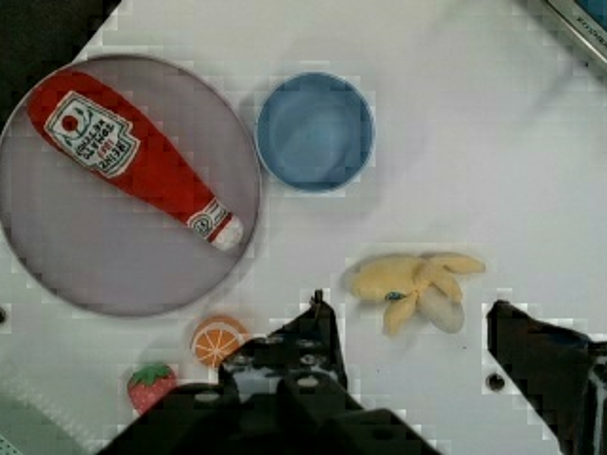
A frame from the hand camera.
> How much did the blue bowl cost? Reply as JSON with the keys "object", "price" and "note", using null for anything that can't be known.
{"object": "blue bowl", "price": null, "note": "The price can't be told from the photo."}
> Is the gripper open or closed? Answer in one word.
Open
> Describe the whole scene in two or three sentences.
A white tabletop is seen from above, with a large grayish plate holding a red ketchup bottle that looks like a soft toy, and a small blue bowl beside it. A yellow peeled-banana toy lies below the bowl, and an orange slice and a strawberry sit near the bottom left. Black gripper parts reach in from the bottom edge of the view.
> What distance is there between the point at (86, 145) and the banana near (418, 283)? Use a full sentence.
The distance separating the point at (86, 145) and the banana near (418, 283) is roughly 13.2 inches.
